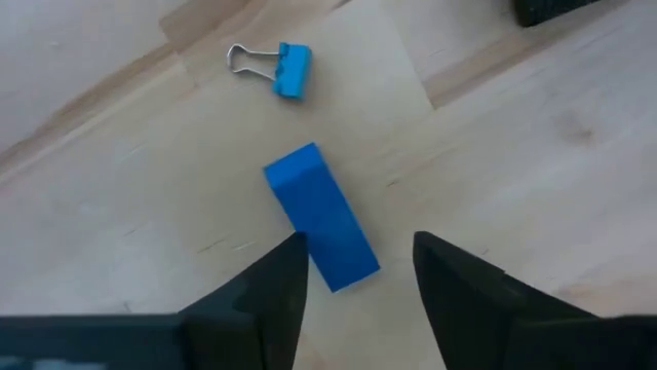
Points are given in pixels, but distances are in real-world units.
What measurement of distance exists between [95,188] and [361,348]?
11.3 cm

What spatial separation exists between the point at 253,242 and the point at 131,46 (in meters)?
0.073

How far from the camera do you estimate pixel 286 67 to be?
0.333 ft

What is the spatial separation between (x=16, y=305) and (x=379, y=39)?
15.5 cm

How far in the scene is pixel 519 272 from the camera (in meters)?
0.130

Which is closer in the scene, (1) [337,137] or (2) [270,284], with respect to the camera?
(2) [270,284]

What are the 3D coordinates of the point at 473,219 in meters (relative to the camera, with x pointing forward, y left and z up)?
(0.123, -0.053, -0.012)

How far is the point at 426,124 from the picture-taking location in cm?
11.3

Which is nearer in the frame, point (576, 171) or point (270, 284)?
point (270, 284)

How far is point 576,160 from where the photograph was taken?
121mm

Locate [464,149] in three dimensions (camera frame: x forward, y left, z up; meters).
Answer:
(0.116, -0.047, 0.014)

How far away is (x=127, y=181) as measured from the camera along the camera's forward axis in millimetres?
109

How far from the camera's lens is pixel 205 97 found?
0.346ft

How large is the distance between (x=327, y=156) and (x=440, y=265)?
5.1 centimetres

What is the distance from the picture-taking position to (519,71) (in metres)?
0.112

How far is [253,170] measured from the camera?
0.367 feet

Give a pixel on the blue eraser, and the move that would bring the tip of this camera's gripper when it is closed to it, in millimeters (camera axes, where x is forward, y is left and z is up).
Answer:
(320, 215), offset (-8, 13, 11)

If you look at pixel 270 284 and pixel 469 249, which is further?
pixel 469 249
